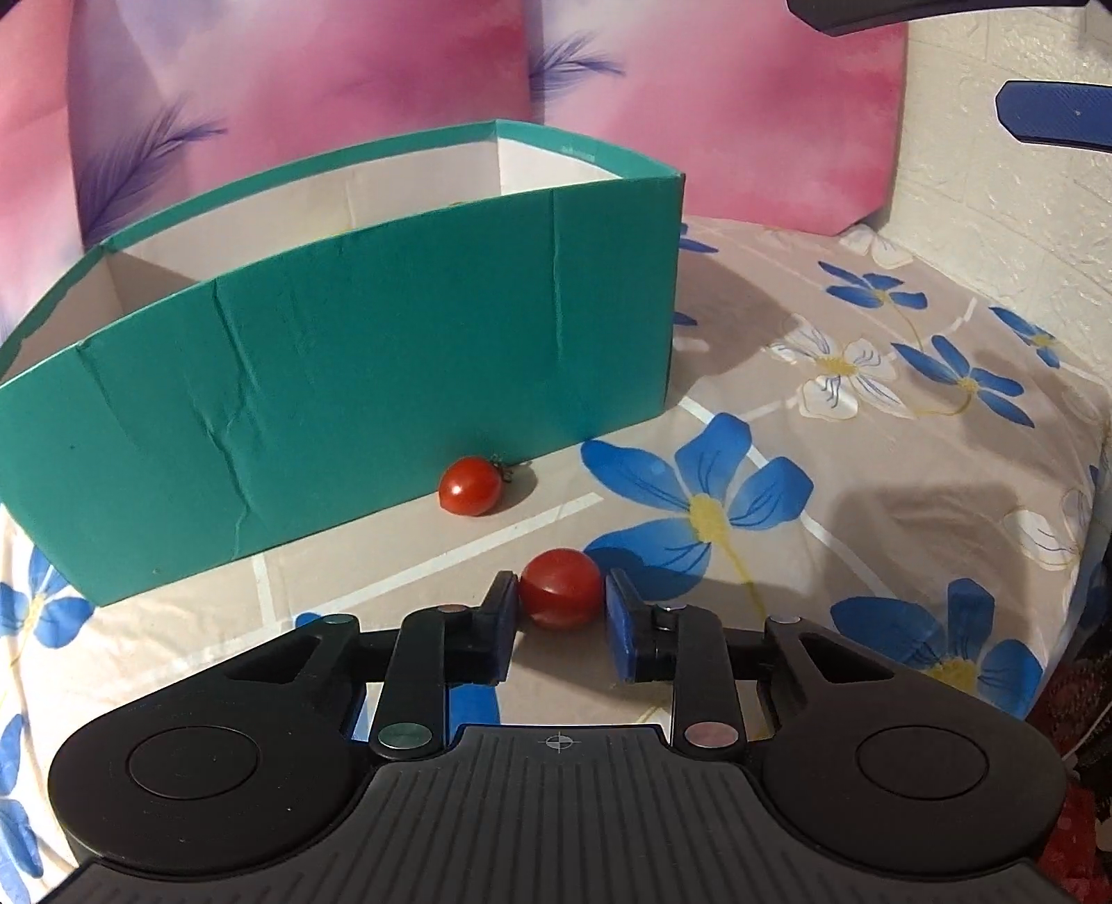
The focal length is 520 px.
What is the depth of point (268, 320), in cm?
12.8
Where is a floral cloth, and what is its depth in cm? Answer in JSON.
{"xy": [869, 446], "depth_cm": 21.7}
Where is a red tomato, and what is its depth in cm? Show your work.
Location: (560, 588)
Endpoints: (561, 548), (561, 630)
Span in pixels = 630 - 548 = 82 px
Real span: about 2.3 cm
Depth = focal length * real span / span in pixels = 520 * 2.3 / 82 = 14.6 cm
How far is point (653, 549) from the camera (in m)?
0.18
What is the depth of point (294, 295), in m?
0.13
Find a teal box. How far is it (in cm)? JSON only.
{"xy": [334, 376], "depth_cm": 15.0}
